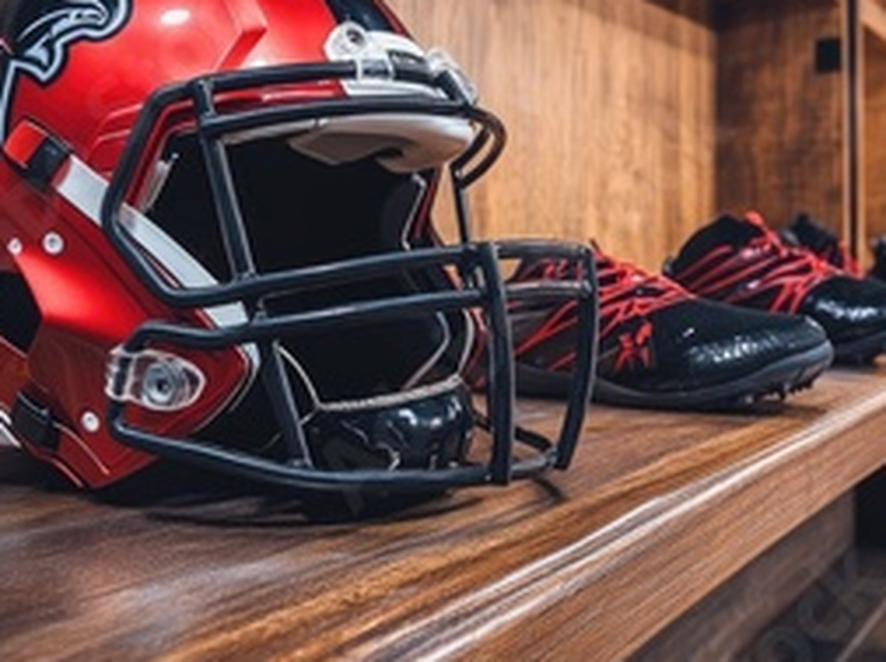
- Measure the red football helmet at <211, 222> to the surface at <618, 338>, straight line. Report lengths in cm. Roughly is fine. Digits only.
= 29
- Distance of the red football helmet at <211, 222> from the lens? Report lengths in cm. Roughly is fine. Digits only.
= 56
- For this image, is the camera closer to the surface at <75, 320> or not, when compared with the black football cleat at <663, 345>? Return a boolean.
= true
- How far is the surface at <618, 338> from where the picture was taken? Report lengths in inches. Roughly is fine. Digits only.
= 30
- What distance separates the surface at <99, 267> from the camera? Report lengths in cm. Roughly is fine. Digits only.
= 52
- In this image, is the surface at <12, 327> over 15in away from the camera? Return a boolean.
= true
